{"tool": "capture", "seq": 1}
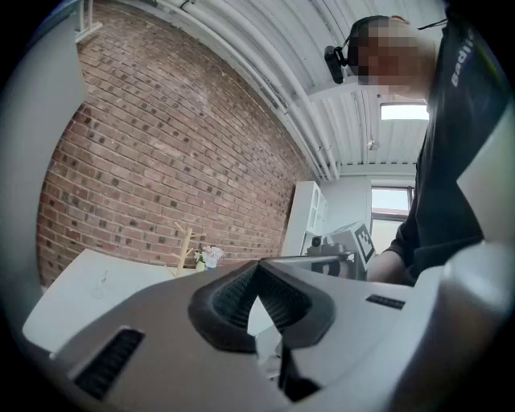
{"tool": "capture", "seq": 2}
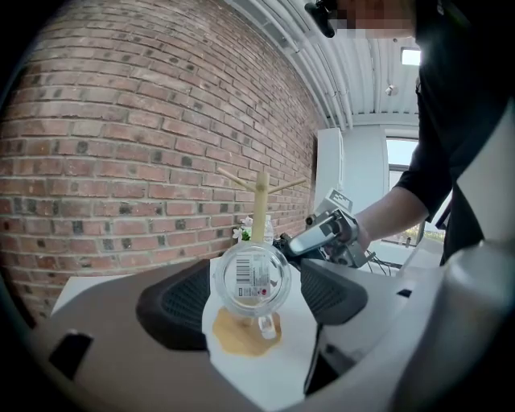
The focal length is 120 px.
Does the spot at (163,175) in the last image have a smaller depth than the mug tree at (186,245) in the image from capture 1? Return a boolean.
true
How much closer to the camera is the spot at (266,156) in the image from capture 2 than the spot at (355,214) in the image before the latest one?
130 centimeters
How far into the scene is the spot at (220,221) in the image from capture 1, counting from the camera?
93 centimeters
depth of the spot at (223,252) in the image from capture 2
57 centimeters
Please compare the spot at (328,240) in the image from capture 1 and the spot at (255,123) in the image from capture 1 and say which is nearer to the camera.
the spot at (328,240) in the image from capture 1
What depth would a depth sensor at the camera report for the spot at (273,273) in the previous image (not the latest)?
8 centimeters
